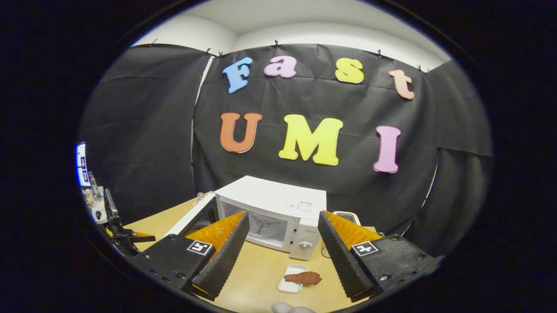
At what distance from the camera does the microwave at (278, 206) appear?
43.6 centimetres.
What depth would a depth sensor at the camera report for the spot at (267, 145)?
88.6 centimetres.
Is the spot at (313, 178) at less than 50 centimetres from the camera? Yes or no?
No.
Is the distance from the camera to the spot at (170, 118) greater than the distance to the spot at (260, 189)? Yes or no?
Yes.
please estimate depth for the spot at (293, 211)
41.4 centimetres.
